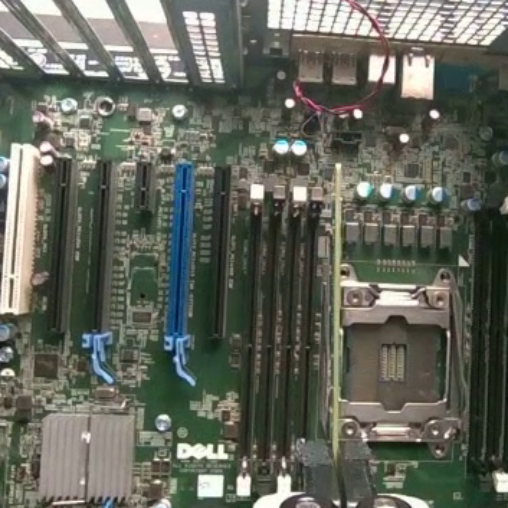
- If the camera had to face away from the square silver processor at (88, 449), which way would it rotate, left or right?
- right
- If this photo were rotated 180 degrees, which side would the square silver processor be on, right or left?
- right
